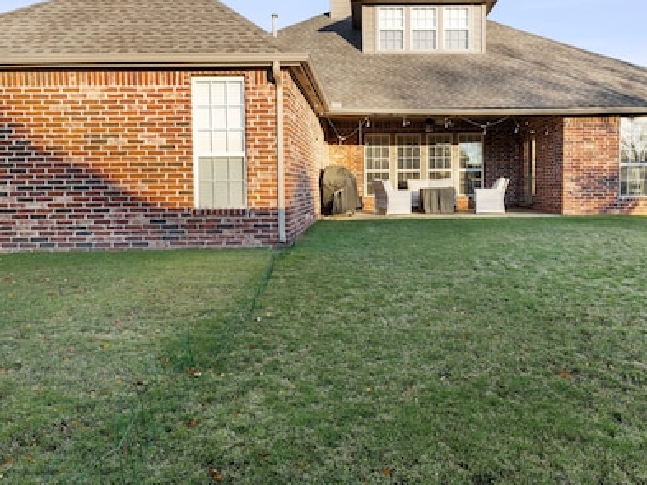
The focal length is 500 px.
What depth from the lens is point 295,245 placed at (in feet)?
24.2

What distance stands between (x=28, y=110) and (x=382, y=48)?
979cm

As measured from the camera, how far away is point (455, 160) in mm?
13923

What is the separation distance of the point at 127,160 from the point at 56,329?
159 inches

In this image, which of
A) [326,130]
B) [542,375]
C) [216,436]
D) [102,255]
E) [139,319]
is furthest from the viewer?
[326,130]

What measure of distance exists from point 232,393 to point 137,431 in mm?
502

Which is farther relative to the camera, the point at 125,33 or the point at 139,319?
the point at 125,33

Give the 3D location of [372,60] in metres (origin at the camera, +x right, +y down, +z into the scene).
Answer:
(1.41, -5.18, 13.70)

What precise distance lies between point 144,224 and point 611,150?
1020 cm

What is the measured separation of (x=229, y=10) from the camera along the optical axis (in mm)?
7700

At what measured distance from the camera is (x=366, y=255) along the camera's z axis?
634 cm

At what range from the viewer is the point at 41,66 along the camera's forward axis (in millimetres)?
7138

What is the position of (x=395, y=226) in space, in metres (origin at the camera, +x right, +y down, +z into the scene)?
(1.44, -0.34, 9.76)

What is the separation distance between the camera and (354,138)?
1394 centimetres

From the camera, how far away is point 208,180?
739 centimetres

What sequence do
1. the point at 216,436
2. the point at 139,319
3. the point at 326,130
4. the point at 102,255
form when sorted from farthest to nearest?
the point at 326,130 → the point at 102,255 → the point at 139,319 → the point at 216,436

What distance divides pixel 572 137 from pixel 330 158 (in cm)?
627

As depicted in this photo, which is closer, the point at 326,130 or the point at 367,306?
the point at 367,306

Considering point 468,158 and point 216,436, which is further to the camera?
point 468,158

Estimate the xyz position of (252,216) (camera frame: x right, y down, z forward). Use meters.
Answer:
(-1.01, -0.40, 7.35)

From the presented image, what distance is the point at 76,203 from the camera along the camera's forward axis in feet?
24.4

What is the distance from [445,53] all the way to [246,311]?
40.1 ft

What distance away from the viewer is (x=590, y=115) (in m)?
11.0
